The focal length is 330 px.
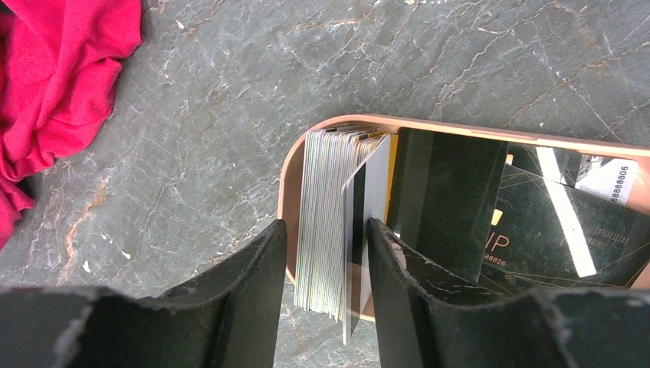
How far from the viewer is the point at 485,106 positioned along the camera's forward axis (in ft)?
0.562

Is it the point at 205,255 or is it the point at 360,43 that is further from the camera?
the point at 205,255

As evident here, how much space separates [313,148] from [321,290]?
0.059 meters

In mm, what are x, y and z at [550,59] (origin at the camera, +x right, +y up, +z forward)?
(107, 61, 159)

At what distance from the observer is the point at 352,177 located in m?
0.125

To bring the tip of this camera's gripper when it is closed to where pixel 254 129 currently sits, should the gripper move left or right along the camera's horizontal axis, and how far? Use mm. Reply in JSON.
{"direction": "left", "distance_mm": 46}

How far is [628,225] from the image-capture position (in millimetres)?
155

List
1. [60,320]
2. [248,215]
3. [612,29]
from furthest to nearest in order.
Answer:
[248,215] > [612,29] > [60,320]

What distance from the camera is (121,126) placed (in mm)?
233

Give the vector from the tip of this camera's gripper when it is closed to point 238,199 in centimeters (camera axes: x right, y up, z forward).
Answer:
(-5.9, 0.9, 7.3)

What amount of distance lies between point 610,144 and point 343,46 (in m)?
0.137

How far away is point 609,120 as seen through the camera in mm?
159

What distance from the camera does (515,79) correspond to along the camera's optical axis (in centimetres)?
16.5

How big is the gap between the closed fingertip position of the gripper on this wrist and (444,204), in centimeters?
6.3

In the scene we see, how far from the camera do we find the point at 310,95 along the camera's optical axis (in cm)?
19.4

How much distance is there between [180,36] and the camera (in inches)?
8.10

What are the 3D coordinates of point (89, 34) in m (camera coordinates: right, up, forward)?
(-0.138, 0.086, 0.188)

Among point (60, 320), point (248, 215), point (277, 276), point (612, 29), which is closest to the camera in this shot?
point (60, 320)

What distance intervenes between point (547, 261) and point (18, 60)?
0.330m

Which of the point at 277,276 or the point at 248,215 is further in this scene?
the point at 248,215

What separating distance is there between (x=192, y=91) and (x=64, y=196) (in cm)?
15.1

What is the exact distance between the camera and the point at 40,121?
217 mm

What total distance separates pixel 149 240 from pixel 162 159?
6.7cm

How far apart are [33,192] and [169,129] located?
0.496 feet

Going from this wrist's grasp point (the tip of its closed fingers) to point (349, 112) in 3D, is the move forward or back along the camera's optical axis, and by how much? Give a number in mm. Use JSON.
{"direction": "forward", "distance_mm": 41}

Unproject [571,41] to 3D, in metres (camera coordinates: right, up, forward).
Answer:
(0.114, 0.068, 0.155)

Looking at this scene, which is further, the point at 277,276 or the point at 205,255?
the point at 205,255
